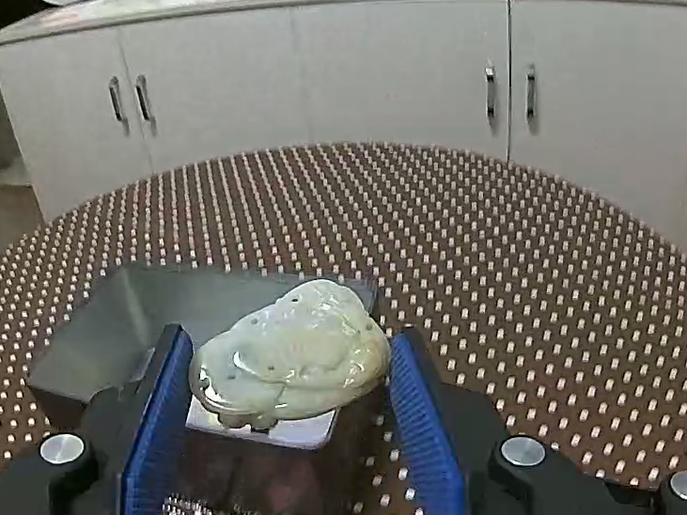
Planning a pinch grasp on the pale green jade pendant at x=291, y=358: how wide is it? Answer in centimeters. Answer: 2.7 centimeters
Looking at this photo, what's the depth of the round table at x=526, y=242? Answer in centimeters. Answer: 37.4 centimeters
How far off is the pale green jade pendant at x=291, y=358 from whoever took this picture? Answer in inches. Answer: 4.6 inches
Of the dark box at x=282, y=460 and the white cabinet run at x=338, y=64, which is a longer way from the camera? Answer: the white cabinet run
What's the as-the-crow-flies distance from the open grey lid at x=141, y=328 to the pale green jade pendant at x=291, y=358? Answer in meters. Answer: 0.156 meters
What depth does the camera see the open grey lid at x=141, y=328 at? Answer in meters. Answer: 0.255 meters
